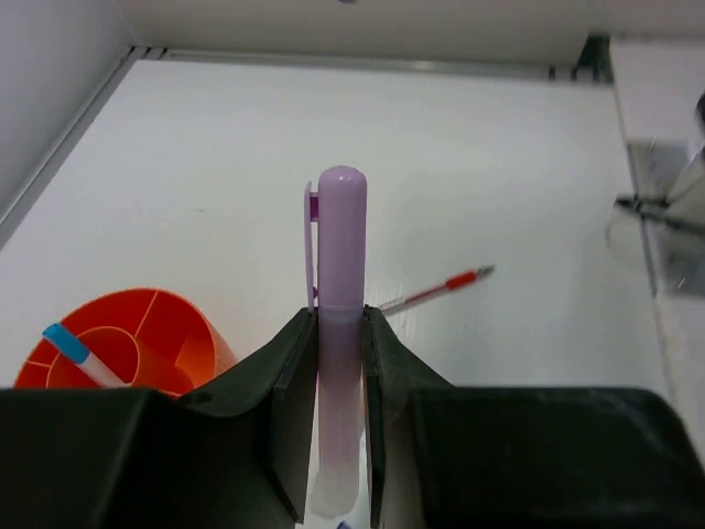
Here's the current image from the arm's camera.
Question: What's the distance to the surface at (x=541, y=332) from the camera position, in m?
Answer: 0.398 m.

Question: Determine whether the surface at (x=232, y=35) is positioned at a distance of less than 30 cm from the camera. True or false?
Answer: False.

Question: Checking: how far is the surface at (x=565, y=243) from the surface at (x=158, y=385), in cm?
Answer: 39.9 cm.

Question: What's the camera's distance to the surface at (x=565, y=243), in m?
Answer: 0.446 m.

